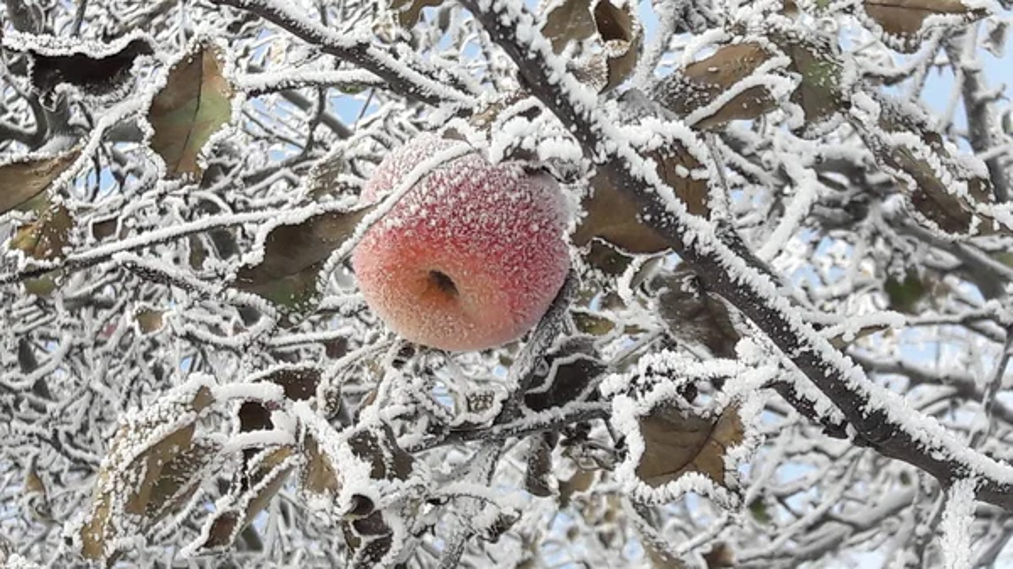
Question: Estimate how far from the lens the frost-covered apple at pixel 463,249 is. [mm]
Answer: It's roughly 511 mm from the lens.

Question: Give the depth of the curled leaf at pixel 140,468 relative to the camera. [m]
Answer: Looks like 0.49 m.

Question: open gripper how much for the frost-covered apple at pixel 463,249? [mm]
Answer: Somewhere near 68 mm.

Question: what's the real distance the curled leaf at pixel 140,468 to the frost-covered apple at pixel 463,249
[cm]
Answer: I get 12 cm.

